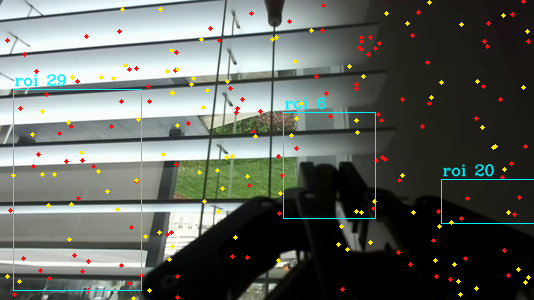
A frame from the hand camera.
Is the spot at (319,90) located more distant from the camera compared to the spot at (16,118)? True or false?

false

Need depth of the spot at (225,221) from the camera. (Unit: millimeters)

The depth of the spot at (225,221) is 109 mm.

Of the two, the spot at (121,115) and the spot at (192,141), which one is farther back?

Comparing the spot at (121,115) with the spot at (192,141), the object at greater depth is the spot at (121,115).

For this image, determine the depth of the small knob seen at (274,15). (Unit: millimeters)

From the lens, the small knob seen at (274,15) is about 233 mm away.

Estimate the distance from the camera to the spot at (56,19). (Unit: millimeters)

The depth of the spot at (56,19) is 287 mm.

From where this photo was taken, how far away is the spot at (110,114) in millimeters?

From where the picture was taken, the spot at (110,114) is about 241 mm away.

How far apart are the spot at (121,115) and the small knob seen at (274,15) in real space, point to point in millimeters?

The actual distance between the spot at (121,115) and the small knob seen at (274,15) is close to 143 mm.

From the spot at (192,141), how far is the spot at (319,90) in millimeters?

The real-world distance between the spot at (192,141) and the spot at (319,90) is approximately 91 mm.

